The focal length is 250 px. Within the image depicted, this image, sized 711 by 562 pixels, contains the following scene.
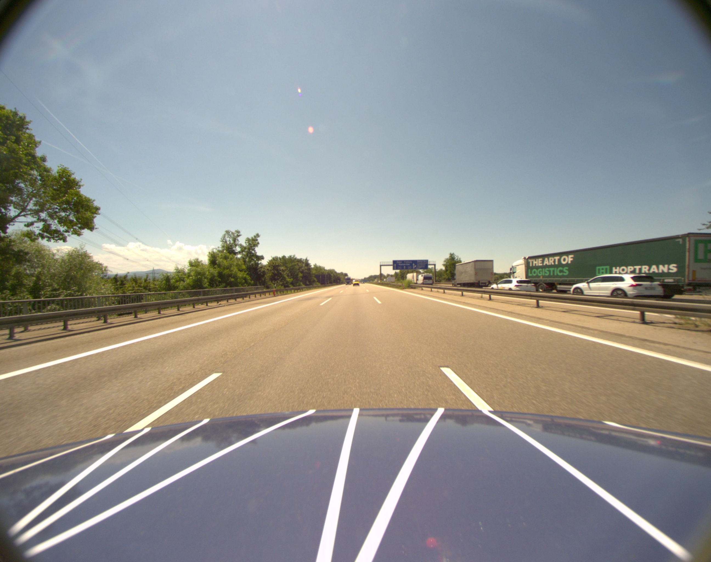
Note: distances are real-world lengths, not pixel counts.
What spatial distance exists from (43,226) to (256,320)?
16.9 m

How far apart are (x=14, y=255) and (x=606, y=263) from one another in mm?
38453

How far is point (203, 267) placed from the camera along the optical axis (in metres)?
26.9

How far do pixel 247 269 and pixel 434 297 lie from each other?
2683 centimetres

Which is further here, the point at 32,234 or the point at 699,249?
the point at 32,234

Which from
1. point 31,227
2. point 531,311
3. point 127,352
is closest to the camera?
point 127,352

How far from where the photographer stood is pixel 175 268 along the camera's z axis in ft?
90.7

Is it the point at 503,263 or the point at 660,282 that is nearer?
the point at 660,282

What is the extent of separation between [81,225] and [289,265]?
137ft

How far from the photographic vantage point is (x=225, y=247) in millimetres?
36917

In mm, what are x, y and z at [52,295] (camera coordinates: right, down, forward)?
(-14953, 583, 12269)

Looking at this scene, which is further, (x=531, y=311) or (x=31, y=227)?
(x=31, y=227)

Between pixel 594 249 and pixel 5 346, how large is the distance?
32006 mm

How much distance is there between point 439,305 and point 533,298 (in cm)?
476

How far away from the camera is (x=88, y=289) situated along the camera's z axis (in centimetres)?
1797

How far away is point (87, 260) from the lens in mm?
18317

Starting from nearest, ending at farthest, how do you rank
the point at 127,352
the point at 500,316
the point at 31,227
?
1. the point at 127,352
2. the point at 500,316
3. the point at 31,227

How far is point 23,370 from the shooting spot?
514cm

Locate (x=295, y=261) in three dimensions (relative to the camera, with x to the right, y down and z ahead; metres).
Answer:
(-14.15, -5.23, 57.94)

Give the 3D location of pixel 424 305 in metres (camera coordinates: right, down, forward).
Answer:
(4.04, 1.27, 14.89)

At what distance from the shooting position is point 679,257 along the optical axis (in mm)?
14726

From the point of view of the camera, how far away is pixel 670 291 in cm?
1237

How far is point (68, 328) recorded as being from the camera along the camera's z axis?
905 cm
